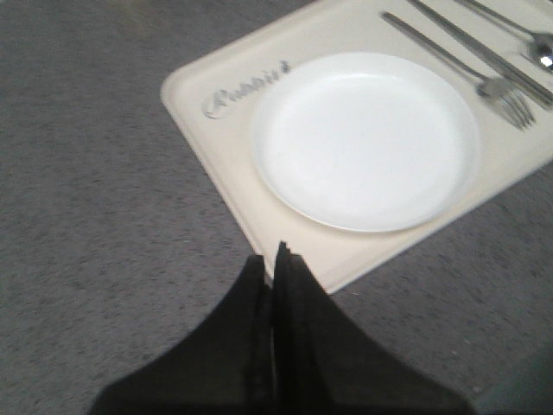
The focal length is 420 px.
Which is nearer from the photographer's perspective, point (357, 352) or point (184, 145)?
point (357, 352)

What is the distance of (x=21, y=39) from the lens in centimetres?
50.2

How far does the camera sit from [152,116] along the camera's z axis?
0.416 meters

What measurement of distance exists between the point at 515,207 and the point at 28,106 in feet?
1.522

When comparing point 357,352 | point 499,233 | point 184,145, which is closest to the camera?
point 357,352

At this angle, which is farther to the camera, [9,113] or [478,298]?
[9,113]

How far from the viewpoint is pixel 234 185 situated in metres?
0.360

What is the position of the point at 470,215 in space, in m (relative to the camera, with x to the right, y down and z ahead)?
(0.146, 0.021, 0.323)

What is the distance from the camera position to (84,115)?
426mm

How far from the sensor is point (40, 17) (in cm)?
52.0

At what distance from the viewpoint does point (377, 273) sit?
30.8cm

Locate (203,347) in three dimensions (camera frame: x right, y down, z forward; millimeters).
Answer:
(-12, 27, 72)

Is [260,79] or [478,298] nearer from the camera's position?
[478,298]

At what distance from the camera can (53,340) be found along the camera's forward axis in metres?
0.309

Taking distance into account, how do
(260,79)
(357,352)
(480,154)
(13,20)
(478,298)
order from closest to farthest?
(357,352) → (478,298) → (480,154) → (260,79) → (13,20)

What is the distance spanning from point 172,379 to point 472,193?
12.45 inches

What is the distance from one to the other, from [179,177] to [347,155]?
0.148m

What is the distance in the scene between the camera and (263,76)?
424 millimetres

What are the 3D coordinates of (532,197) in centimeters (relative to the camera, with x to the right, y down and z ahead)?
(19.5, 0.7, 32.5)

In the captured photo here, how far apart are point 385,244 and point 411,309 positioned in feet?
0.162

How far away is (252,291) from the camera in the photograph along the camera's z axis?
9.7 cm

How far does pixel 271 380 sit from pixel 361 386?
26mm

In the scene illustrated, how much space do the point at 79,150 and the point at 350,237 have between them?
10.42 inches
